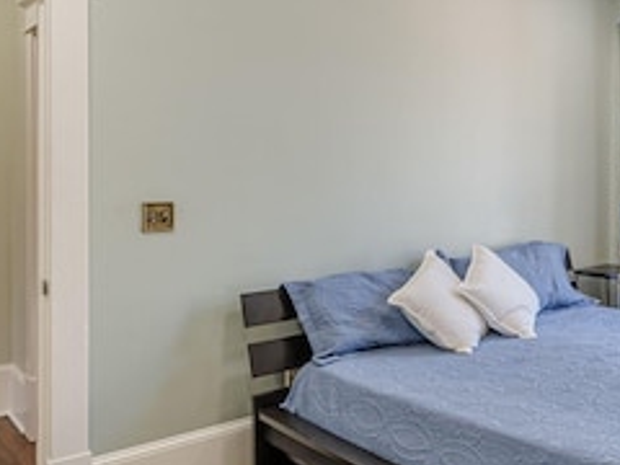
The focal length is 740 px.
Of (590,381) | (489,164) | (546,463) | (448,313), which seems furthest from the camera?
(489,164)

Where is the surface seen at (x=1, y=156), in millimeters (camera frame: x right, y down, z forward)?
(-1710, -469, 4879)

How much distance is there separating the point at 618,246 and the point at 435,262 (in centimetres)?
188

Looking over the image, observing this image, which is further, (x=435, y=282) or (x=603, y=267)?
(x=603, y=267)

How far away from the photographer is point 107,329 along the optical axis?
129 inches

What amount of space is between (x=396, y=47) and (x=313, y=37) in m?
0.49

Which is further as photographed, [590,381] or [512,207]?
[512,207]

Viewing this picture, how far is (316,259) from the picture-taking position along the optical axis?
370cm

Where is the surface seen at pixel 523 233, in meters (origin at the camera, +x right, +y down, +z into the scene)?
(1.32, 0.01, 4.41)

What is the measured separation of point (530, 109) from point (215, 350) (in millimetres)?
2334

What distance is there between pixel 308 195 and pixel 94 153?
3.12 ft

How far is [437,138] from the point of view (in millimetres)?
4029

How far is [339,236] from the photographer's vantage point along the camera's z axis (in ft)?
12.3

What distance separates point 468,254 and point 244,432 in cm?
150

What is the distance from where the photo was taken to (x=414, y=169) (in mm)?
3961

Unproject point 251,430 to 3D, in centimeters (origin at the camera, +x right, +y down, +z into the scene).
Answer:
(-22, 88, 356)

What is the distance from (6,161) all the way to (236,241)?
204 centimetres

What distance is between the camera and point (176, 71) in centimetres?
330

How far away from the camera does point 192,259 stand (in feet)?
11.2

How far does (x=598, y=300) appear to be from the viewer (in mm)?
4653

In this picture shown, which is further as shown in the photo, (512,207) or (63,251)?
(512,207)

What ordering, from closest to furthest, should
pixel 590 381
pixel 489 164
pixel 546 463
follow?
pixel 546 463 → pixel 590 381 → pixel 489 164

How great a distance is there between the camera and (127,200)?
3.26 m
